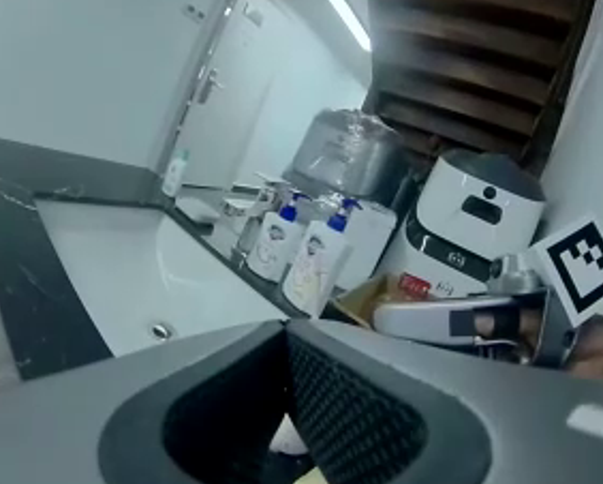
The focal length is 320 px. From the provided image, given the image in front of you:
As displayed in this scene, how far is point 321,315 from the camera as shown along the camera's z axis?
589 mm

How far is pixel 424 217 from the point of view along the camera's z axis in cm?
142.7

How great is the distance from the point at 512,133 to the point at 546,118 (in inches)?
10.42

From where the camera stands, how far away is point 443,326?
232 millimetres

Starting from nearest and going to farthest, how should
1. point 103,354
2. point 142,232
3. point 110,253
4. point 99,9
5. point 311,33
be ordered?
1. point 103,354
2. point 110,253
3. point 142,232
4. point 99,9
5. point 311,33

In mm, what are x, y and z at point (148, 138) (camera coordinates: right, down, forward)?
(-1351, -874, 2553)

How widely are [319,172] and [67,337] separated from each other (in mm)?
1572

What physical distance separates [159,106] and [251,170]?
1.598 meters

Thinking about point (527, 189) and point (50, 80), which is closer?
point (527, 189)

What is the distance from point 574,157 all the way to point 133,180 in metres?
1.934

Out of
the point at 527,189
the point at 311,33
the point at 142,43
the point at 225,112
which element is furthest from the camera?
the point at 311,33

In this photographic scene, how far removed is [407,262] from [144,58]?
2.387 metres

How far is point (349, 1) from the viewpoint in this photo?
2599 millimetres

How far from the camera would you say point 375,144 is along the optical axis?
1.651 m

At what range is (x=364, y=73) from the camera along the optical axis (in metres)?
4.207

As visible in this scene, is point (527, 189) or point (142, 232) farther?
point (527, 189)

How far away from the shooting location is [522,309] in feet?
0.716

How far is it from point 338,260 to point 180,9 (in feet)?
8.828

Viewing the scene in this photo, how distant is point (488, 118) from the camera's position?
202.5cm

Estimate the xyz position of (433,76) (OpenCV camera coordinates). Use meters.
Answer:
(0.984, -1.175, 2.059)

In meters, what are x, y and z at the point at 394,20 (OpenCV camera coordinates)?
(0.670, -1.500, 1.847)

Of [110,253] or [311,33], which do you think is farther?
[311,33]

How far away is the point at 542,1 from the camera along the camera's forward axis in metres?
1.197
